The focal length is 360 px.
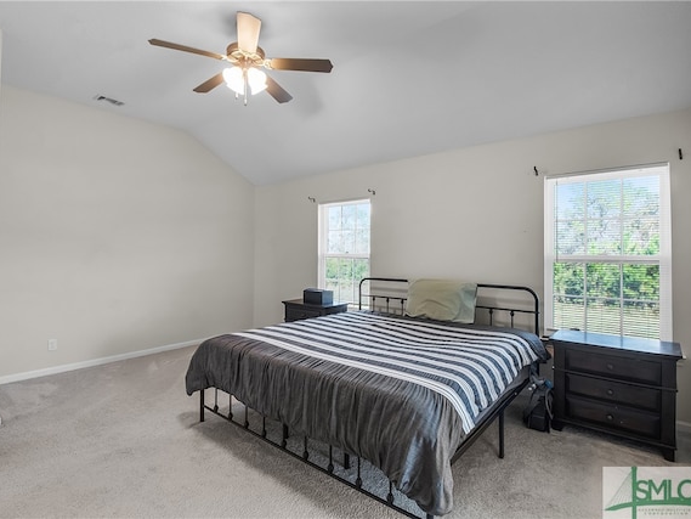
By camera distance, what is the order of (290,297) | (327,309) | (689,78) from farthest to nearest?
(290,297), (327,309), (689,78)

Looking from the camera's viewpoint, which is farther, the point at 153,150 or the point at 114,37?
the point at 153,150

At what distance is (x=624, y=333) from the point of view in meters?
2.91

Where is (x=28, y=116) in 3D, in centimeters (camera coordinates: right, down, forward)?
(-317, -143, 358)

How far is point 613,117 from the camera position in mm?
2886

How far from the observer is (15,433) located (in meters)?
2.53

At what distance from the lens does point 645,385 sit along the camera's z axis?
2.36 metres

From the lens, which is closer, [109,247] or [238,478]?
[238,478]

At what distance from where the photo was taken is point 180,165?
15.7 feet

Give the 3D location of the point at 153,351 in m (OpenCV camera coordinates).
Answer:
(-2.43, 1.17, 4.57)

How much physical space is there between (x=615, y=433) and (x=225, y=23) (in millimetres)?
3849

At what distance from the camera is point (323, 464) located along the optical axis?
2.22 metres

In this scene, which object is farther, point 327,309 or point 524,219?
point 327,309

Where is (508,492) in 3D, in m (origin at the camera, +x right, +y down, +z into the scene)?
(0.88, 1.26, 1.99)

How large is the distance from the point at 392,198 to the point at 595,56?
2155 millimetres

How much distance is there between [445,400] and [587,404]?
1.56 meters

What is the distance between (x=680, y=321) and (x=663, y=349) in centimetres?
45

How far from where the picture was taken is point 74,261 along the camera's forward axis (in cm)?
393

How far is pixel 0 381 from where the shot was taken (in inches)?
135

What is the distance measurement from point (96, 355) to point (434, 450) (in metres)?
4.12

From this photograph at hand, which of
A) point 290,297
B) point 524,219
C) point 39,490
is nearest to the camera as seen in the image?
point 39,490

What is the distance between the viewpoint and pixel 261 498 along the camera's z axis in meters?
1.91

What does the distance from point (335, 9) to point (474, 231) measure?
7.43ft
